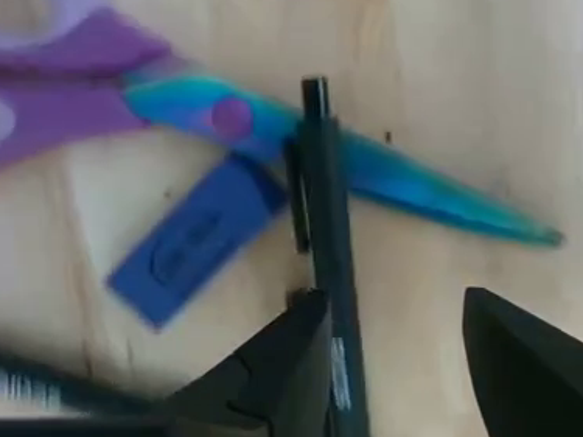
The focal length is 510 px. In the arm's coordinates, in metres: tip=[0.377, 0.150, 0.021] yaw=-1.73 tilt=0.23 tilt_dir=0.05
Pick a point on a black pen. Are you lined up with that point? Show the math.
Black pen: at (327, 248)
Going straight down, the gripper lands at: (404, 286)
Error right in the picture ≈ -0.019 m
Error up in the picture ≈ 0.013 m
Picture right, in the arm's axes = (cos(yaw), sin(yaw)) = (cos(-1.73), sin(-1.73)) = (-0.159, -0.987)
Picture up, in the arm's axes = (-sin(yaw), cos(yaw)) = (0.987, -0.159)
Move = error right × picture right + error up × picture up = -0.019 × (-0.159, -0.987) + 0.013 × (0.987, -0.159) = (0.016, 0.017) m
Goal = tip + move = (0.377, 0.150) + (0.016, 0.017) = (0.393, 0.167) m
Length of the move = √(0.016² + 0.017²) = 0.023 m
Lined up (within 0.02 m)? 0.023 ≥ 0.02, so no
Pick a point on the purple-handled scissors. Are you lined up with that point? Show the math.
Purple-handled scissors: at (53, 76)
Going straight down, the gripper lands at: (404, 286)
Error right in the picture ≈ -0.085 m
Error up in the picture ≈ 0.054 m
Picture right, in the arm's axes = (cos(yaw), sin(yaw)) = (cos(-1.73), sin(-1.73)) = (-0.159, -0.987)
Picture up, in the arm's axes = (-sin(yaw), cos(yaw)) = (0.987, -0.159)
Move = error right × picture right + error up × picture up = -0.085 × (-0.159, -0.987) + 0.054 × (0.987, -0.159) = (0.067, 0.075) m
Goal = tip + move = (0.377, 0.150) + (0.067, 0.075) = (0.444, 0.225) m
Length of the move = √(0.067² + 0.075²) = 0.101 m
Lined up (within 0.02 m)? 0.101 ≥ 0.02, so no
